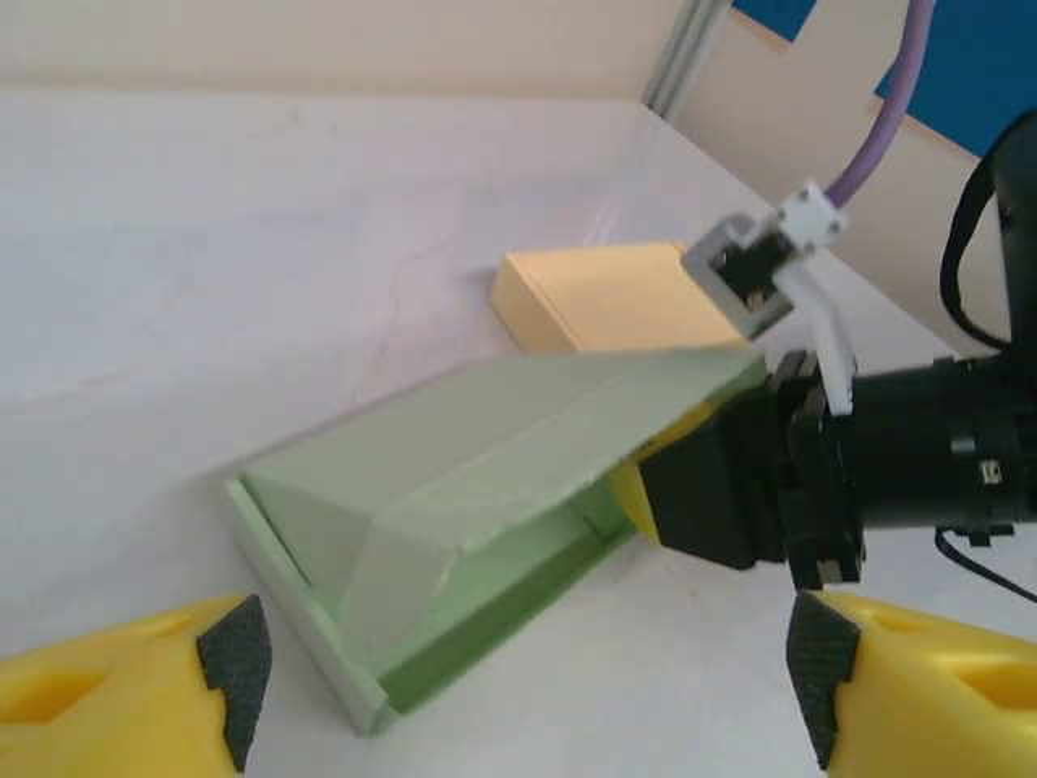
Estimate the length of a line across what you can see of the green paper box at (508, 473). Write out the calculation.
Real size ~ 18.7 cm
Endpoints: (288, 614), (705, 349)
Size in pixels = sqrt((705 - 288)**2 + (614 - 349)**2) = 494 px
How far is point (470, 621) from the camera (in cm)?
27.3
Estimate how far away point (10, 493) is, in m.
0.253
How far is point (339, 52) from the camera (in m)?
0.556
